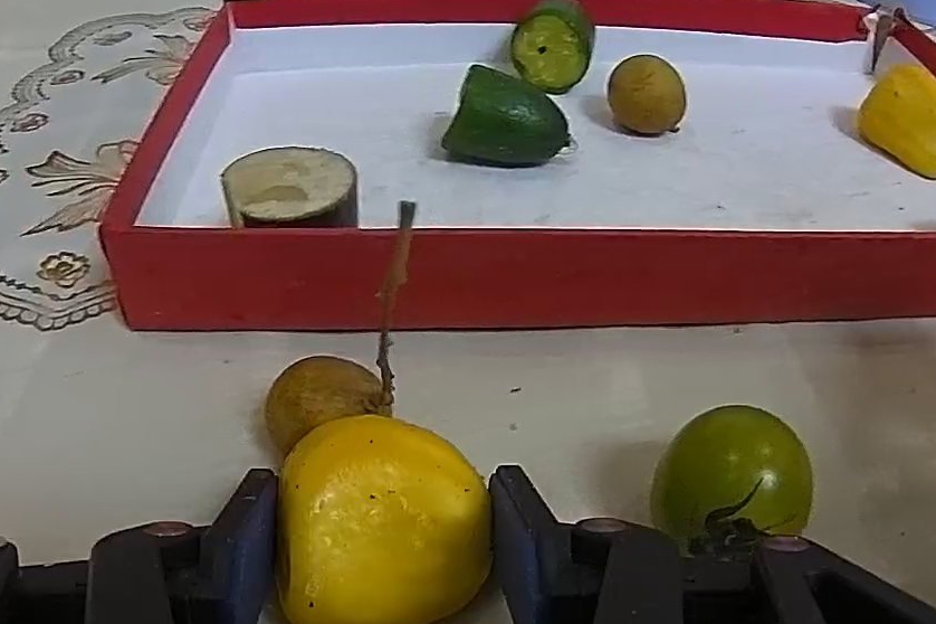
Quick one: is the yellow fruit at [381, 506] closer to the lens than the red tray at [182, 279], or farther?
closer
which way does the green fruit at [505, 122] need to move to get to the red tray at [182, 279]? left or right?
left
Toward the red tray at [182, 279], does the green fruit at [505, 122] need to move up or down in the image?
down
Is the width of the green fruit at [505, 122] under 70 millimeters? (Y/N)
Y
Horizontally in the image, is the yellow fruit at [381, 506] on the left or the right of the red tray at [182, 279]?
right
